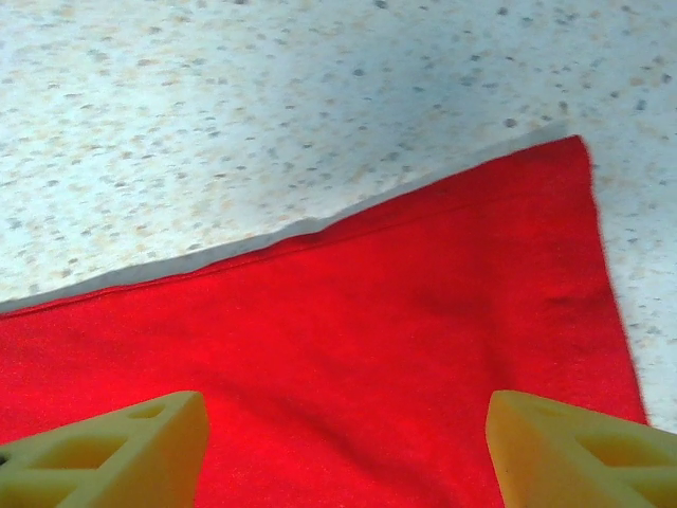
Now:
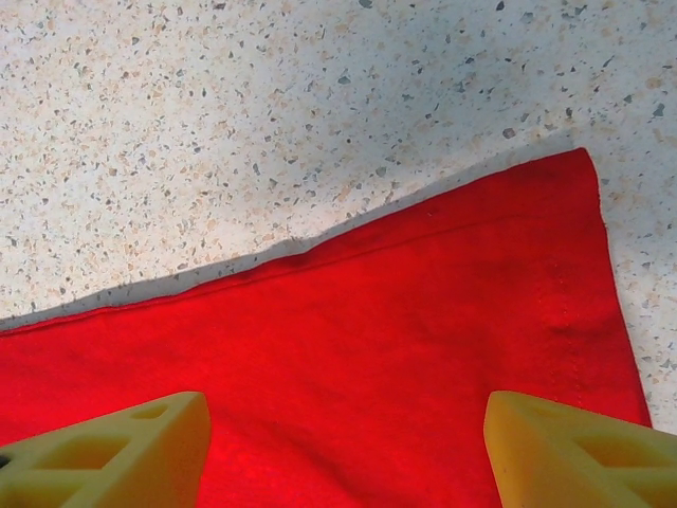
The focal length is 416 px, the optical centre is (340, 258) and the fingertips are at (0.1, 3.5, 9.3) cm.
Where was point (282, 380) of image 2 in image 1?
[294, 354]
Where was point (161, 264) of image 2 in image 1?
[172, 244]
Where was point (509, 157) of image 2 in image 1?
[511, 144]
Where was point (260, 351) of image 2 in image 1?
[272, 326]
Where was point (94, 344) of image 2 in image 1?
[100, 324]
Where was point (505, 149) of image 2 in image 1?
[507, 137]
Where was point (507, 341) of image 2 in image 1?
[510, 311]
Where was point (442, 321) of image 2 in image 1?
[451, 293]
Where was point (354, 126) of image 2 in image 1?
[368, 114]
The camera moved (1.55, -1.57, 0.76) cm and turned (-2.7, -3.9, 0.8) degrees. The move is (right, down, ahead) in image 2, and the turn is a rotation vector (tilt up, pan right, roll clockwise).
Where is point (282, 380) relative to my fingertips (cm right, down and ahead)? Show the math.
In image 1: (294, 354)
Lens distortion: small
With the camera's turn undone = (294, 354) rotated by (2.7, 3.9, -0.8) degrees = (324, 334)
Disparity in y = 334 - 380 = -46 px
Pixels from centre = 334 - 258 = 76 px
Depth = (focal length * move down - pixels from centre * move ahead) / disparity = (416 * (-1.57) - 76 * 0.76) / (-46) = (-653.12 - 57.76) / (-46) = -710.88 / (-46) = 15.5 cm
Right of the camera = (x - centre x) * depth / focal length = (282 - 340) * 15.5 / 416 = -2.2 cm
Down from the camera = (y - centre y) * depth / focal length = (380 - 258) * 15.5 / 416 = 4.5 cm
Offset = (right, down, depth) - fingertips = (-2.2, 4.5, 15.5) - (0.1, 3.5, 9.3) = (-2.3, 1.0, 6.2) cm
If I closed now, would that point be between the fingertips? no
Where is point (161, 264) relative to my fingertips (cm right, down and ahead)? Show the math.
In image 1: (172, 244)
Lens distortion: small
With the camera's turn undone = (172, 244) rotated by (2.7, 3.9, -0.8) degrees = (203, 227)
Disparity in x = 203 - 161 = 42 px
Pixels from centre = 203 - 340 = -137 px
Depth = (focal length * move right - pixels from centre * move ahead) / disparity = (416 * 1.55 - (-137) * 0.76) / 42 = (644.8 - (-104.12)) / 42 = 748.92 / 42 = 17.8 cm
Right of the camera = (x - centre x) * depth / focal length = (161 - 340) * 17.8 / 416 = -7.7 cm
Down from the camera = (y - centre y) * depth / focal length = (264 - 258) * 17.8 / 416 = 0.3 cm
Offset = (right, down, depth) - fingertips = (-7.7, 0.3, 17.8) - (0.1, 3.5, 9.3) = (-7.8, -3.2, 8.5) cm
If I closed now, would that point be between the fingertips? no
